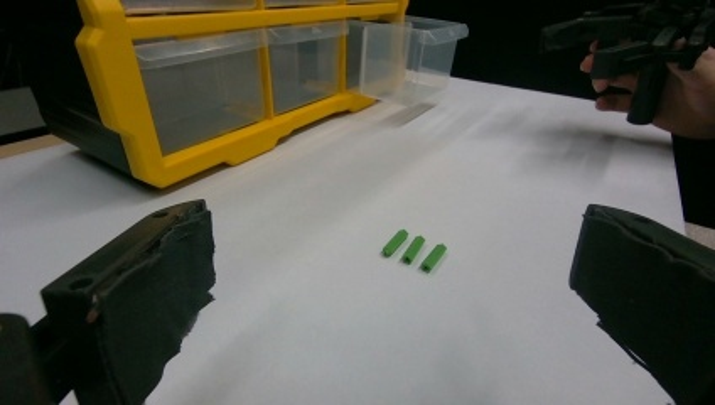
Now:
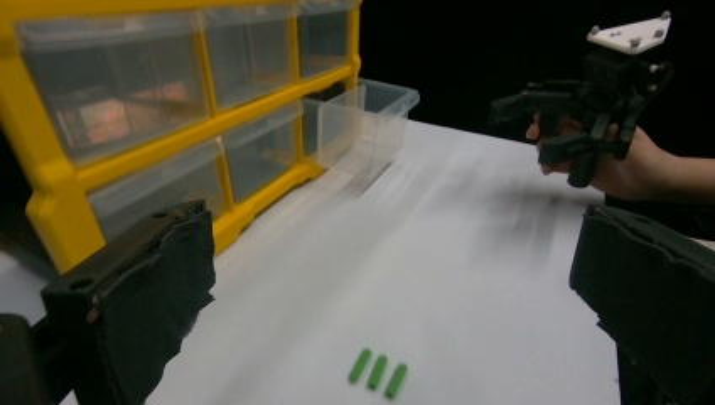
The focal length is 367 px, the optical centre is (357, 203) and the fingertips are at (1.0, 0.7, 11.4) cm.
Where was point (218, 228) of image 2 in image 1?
[256, 129]
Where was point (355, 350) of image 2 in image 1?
[388, 234]
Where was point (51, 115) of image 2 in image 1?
out of view
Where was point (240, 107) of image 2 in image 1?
[286, 8]
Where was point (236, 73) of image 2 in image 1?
out of view
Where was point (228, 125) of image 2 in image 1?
[273, 21]
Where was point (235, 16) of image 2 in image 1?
out of view
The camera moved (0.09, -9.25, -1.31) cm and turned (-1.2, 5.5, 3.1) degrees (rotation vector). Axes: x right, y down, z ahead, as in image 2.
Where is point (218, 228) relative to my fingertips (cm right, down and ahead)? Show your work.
Match in image 1: (256, 129)
Lens distortion: small
With the camera's turn undone = (256, 129) rotated by (1.2, -5.5, -3.1) degrees = (212, 125)
Parallax in y = 125 - 228 = -103 px
Pixels from centre = 125 - 203 = -78 px
Depth = (focal length · move down - pixels from centre · move ahead) / parallax = (367 · (-9.25) - (-78) · (-1.31)) / (-103) = (-3394.75 - 102.18) / (-103) = -3496.93 / (-103) = 34.0 cm
Right of the camera = (x - centre x) · depth / focal length = (218 - 357) · 34.0 / 367 = -12.9 cm
Down from the camera = (y - centre y) · depth / focal length = (228 - 203) · 34.0 / 367 = 2.3 cm
From the fingertips = (right, down, depth) - fingertips = (-12.9, 2.3, 34.0) - (1.0, 0.7, 11.4) = (-13.9, 1.6, 22.6) cm
Between the fingers? no
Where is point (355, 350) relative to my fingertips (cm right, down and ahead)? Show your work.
Match in image 1: (388, 234)
Lens distortion: small
With the camera's turn undone = (388, 234) rotated by (1.2, -5.5, -3.1) degrees = (354, 225)
Parallax in y = 225 - 350 = -125 px
Pixels from centre = 225 - 203 = 22 px
Depth = (focal length · move down - pixels from centre · move ahead) / parallax = (367 · (-9.25) - 22 · (-1.31)) / (-125) = (-3394.75 - (-28.82)) / (-125) = -3365.93 / (-125) = 26.9 cm
Right of the camera = (x - centre x) · depth / focal length = (355 - 357) · 26.9 / 367 = -0.1 cm
Down from the camera = (y - centre y) · depth / focal length = (350 - 203) · 26.9 / 367 = 10.8 cm
From the fingertips = (right, down, depth) - fingertips = (-0.1, 10.8, 26.9) - (1.0, 0.7, 11.4) = (-1.1, 10.1, 15.5) cm
Between the fingers? no
